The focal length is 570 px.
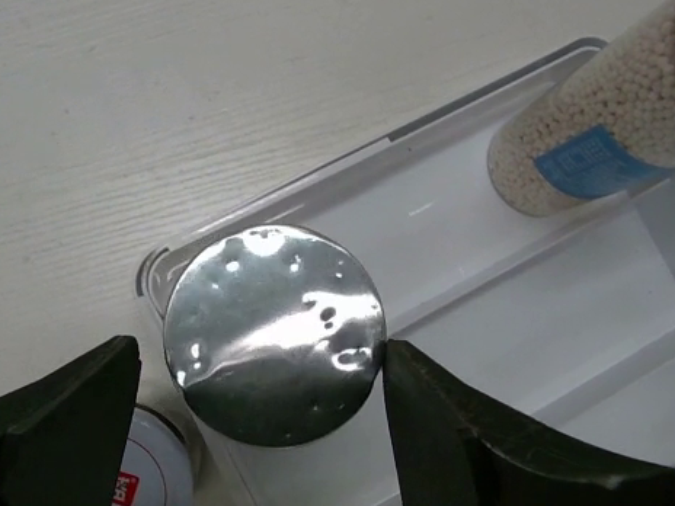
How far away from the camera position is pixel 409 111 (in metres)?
0.333

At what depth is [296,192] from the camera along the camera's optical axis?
0.875 feet

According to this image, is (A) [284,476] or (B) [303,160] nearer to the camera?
(A) [284,476]

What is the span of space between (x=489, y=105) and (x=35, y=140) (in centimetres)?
24.1

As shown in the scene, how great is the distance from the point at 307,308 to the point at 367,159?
14.9cm

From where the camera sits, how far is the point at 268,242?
144 mm

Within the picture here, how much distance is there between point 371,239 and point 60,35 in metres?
0.202

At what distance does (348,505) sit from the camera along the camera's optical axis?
11.30 inches

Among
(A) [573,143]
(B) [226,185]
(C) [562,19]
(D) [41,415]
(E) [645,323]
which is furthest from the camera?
(C) [562,19]

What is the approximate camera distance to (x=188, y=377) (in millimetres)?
137

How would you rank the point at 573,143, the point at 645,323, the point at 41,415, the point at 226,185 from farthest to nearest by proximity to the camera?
the point at 645,323 > the point at 226,185 > the point at 573,143 > the point at 41,415

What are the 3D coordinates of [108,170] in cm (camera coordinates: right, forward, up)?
(-12.2, 29.7, 4.4)

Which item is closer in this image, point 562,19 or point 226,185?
point 226,185

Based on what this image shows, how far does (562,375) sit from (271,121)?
0.211 metres

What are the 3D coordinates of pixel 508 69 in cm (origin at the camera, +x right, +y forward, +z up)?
(9.8, 34.8, 10.6)

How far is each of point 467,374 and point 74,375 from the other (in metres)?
0.240

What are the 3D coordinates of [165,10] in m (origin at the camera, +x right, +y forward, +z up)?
(-0.096, 0.316, 0.134)

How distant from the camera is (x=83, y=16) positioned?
1.006 ft

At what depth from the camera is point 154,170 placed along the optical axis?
0.988 feet

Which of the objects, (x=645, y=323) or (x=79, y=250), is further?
(x=645, y=323)

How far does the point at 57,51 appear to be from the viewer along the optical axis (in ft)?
0.988

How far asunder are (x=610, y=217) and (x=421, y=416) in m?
0.271

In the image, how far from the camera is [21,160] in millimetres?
289
